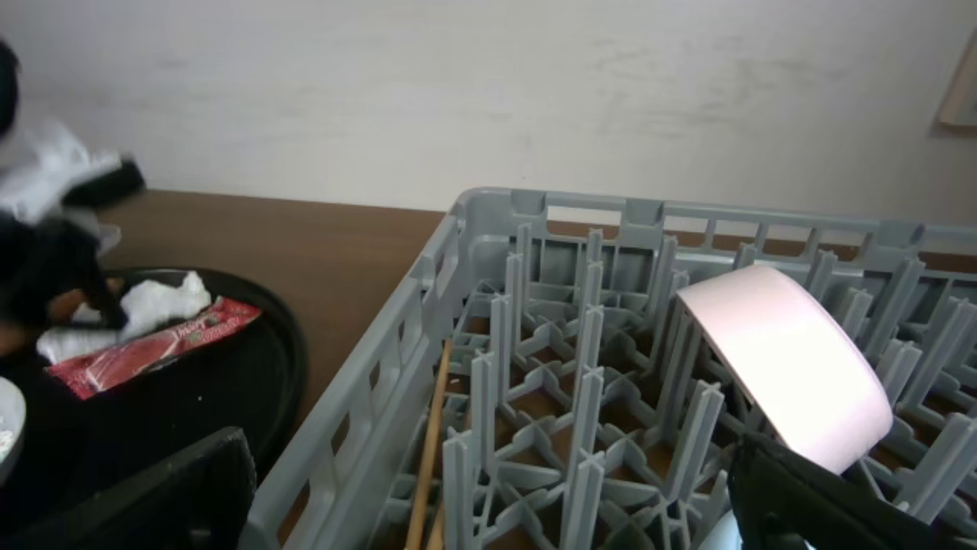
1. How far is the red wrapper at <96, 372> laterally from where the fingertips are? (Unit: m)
Maybe 0.277 m left.
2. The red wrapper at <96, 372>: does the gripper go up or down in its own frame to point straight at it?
You'd move down.
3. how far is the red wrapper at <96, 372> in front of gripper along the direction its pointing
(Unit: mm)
I'd say 215 mm.
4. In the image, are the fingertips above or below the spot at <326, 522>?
The fingertips appear above the spot at <326, 522> in the image.
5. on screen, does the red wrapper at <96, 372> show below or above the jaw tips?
In the frame, the red wrapper at <96, 372> is above the jaw tips.
